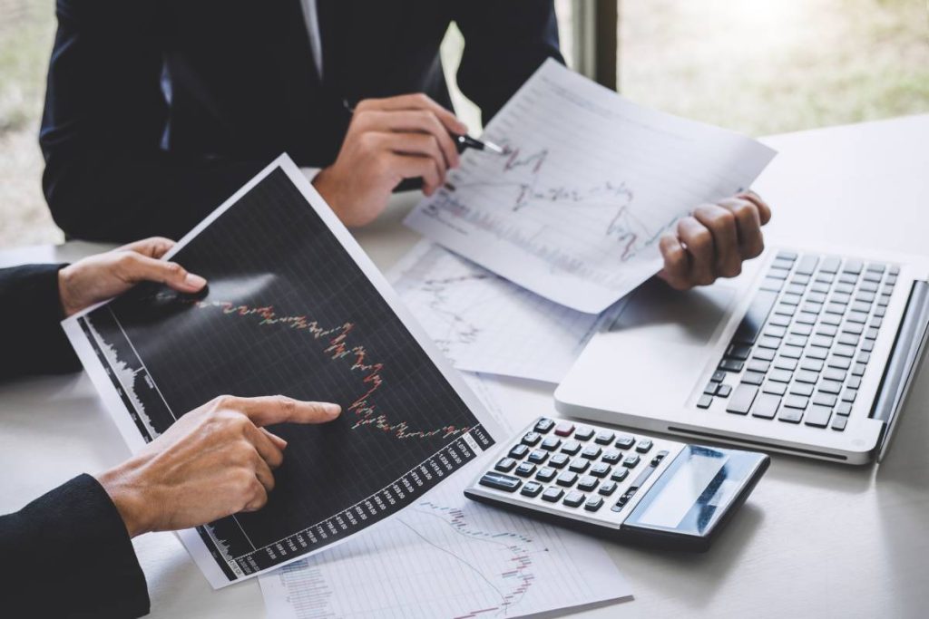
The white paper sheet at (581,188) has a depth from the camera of 47.7 inches.
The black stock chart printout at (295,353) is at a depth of 39.3 inches.
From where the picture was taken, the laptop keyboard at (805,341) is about 40.2 inches away.
